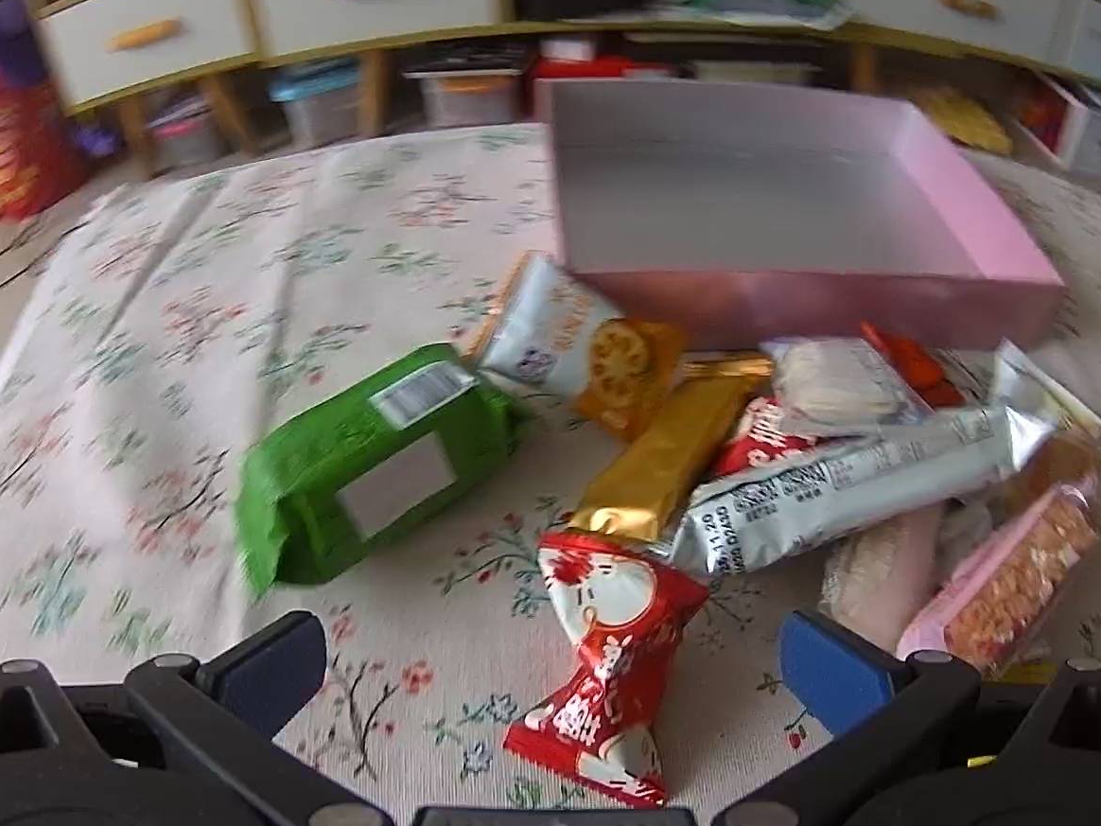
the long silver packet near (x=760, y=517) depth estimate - 20.3 cm
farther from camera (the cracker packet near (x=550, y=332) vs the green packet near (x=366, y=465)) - The cracker packet
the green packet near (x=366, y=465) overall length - 10.0 cm
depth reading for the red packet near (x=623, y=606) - 18.9 cm
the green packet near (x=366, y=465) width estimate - 5.2 cm
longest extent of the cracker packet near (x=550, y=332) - 7.2 cm
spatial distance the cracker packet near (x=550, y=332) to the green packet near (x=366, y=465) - 8.3 cm
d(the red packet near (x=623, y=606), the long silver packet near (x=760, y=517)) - 5.0 cm
